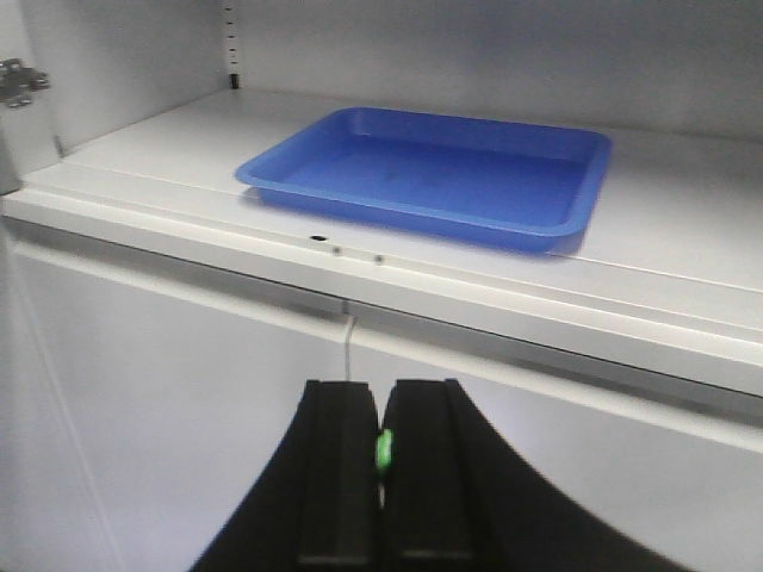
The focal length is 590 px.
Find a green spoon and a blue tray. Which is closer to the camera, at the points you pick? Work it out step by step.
Green spoon: at (385, 449), depth: about 9.7 cm
Blue tray: at (428, 179), depth: about 61.2 cm
Depths: 9.7 < 61.2
Answer: green spoon
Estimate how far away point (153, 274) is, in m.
0.585
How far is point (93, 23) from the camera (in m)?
0.721
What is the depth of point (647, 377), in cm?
40.5
